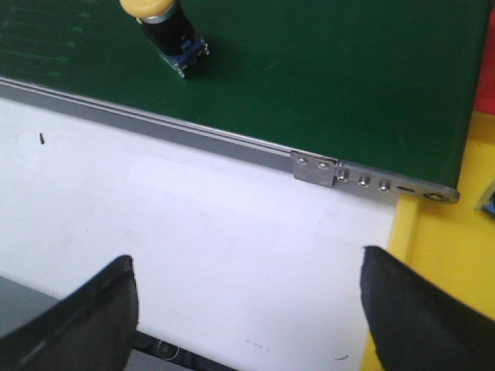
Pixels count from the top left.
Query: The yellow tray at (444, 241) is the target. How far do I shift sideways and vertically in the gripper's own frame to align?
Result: It's 6.0 in right and 3.3 in down.
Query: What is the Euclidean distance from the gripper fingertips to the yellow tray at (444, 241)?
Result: Something like 9.5 in.
